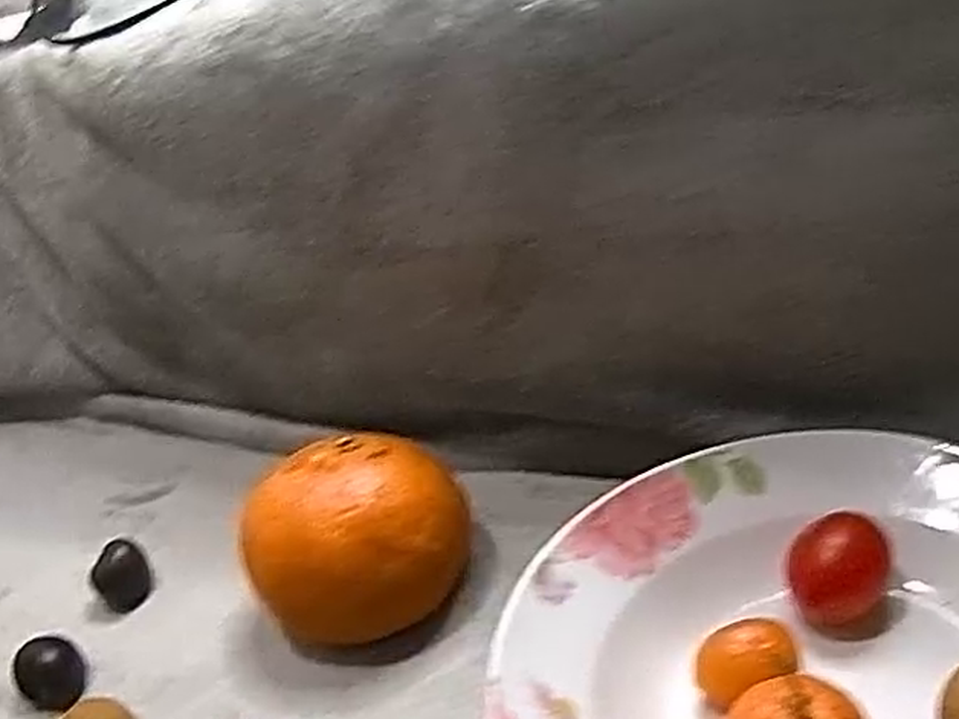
1. Which of the two, the red tomato at pixel x=837, y=571 or the large orange at pixel x=353, y=538, is physically smaller?
red tomato
2. If the large orange at pixel x=353, y=538 had to go to where the red tomato at pixel x=837, y=571 is, what would the move be in the camera's left/right, up/down and forward/back directions? Measure in m. Roughly is fine. Count right and up and forward as positive.
(+0.14, -0.01, -0.01)
